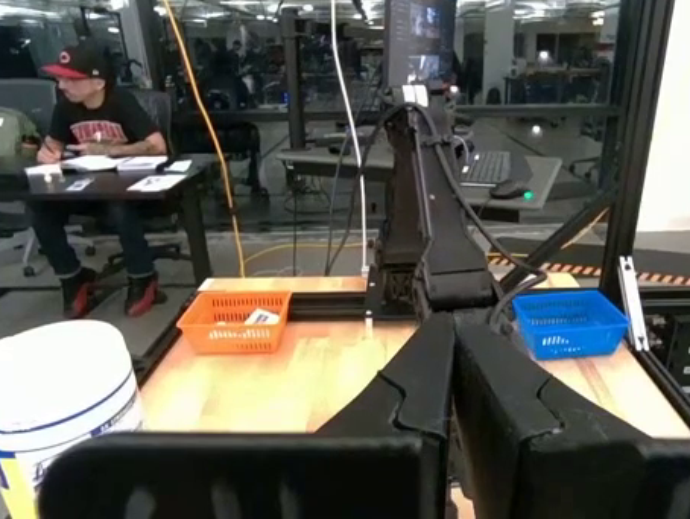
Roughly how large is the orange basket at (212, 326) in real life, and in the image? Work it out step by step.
Physical size ≈ 16.0 cm
Opposite edges: (178, 321), (286, 321)
Size in the image = 286 - 178 = 108 px
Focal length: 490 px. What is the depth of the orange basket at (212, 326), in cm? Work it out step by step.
Distance from the camera = focal length × physical size / size in the image = 490 × 16.0 / 108 = 72.6 cm
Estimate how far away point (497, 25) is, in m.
3.24
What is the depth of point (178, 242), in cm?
292.6
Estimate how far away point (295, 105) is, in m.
1.52
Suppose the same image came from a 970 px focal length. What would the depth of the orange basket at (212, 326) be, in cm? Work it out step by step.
Distance from the camera = focal length × physical size / size in the image = 970 × 16.0 / 108 = 143.7 cm
